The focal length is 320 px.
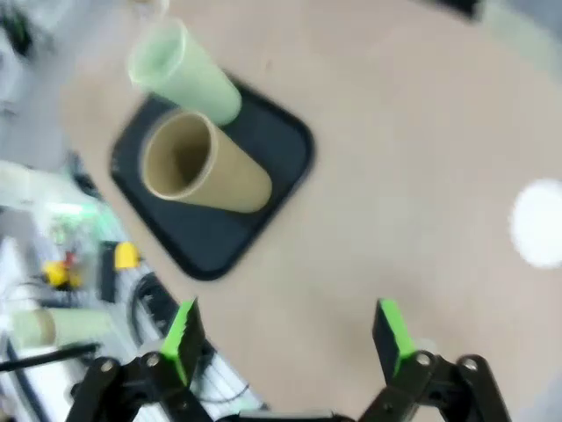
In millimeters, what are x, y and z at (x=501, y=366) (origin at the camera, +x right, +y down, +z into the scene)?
(264, 177, 290)

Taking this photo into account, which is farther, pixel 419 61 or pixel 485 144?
pixel 419 61

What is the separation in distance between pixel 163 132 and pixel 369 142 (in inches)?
9.56

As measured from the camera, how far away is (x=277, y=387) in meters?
0.375

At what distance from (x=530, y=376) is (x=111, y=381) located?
1.430ft

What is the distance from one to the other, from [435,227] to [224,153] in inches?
9.79

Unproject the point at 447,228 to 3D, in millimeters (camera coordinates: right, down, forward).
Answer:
(191, 10, 337)

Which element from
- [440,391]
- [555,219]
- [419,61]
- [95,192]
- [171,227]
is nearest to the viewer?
[440,391]

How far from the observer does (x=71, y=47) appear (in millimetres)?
2286

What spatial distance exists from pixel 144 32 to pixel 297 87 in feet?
1.420

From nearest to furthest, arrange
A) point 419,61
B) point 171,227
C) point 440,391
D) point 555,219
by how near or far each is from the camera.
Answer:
point 440,391 → point 555,219 → point 419,61 → point 171,227

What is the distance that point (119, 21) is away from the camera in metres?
0.632

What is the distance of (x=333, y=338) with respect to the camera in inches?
14.29

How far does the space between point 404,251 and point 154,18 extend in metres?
0.692

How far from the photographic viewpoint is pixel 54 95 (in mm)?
2223

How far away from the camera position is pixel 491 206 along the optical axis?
321 millimetres

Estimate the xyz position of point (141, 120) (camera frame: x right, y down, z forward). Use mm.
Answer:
(-258, -179, 519)

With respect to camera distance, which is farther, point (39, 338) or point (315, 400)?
point (39, 338)

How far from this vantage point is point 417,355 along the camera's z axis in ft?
0.304

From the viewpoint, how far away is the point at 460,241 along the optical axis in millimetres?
330

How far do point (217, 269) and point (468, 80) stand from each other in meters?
0.427

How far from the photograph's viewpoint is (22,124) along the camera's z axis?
2.428m

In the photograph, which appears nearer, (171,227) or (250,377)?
(250,377)
